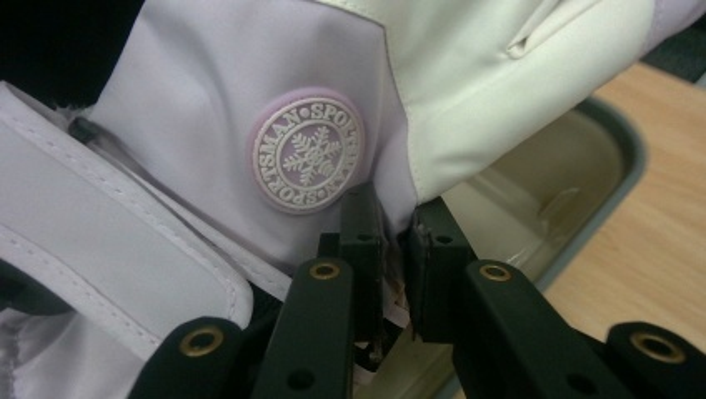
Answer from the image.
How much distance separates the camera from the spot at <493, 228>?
0.246 m, roughly.
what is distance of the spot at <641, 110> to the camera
Looks like 0.300 m.
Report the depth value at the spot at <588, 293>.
It's about 0.223 m away.
